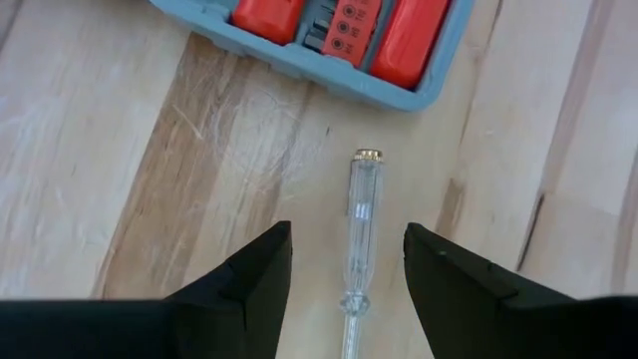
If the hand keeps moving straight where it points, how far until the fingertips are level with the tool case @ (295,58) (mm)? 36 mm
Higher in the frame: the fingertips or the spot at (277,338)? the fingertips
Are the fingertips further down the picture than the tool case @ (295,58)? yes
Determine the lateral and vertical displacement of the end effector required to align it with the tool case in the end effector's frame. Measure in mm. left: 20 mm; up: 58 mm
